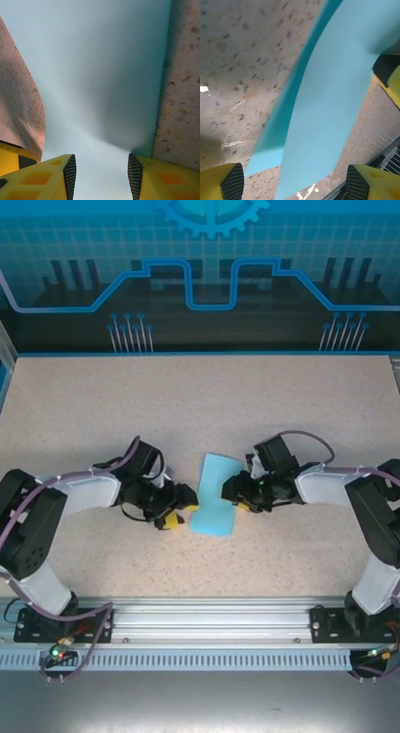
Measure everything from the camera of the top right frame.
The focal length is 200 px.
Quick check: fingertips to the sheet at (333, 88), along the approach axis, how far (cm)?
That'd be 5.3 cm.

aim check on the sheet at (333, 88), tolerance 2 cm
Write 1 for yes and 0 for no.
0

